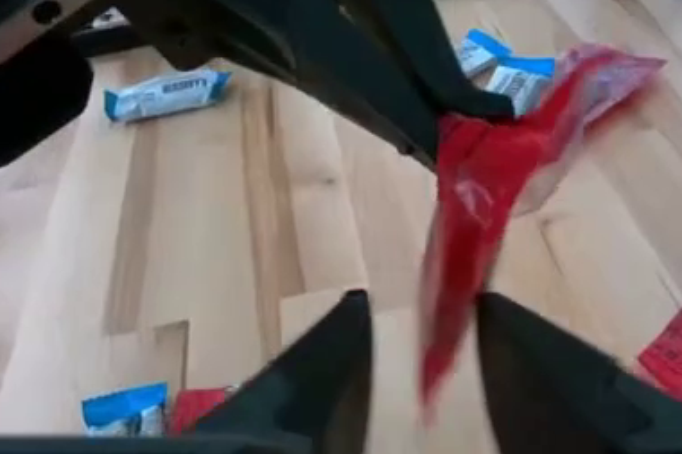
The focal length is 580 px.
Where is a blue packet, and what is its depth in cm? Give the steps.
Location: (122, 413)
Edge pixels: (83, 409), (164, 409)
Size in the image = 164 − 83 = 81 px
Physical size ≈ 3.5 cm
Depth = focal length × physical size ÷ size in the image = 580 × 3.5 ÷ 81 = 25.1 cm
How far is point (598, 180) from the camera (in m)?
0.31
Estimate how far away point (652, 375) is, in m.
0.23
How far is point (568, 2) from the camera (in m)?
0.43
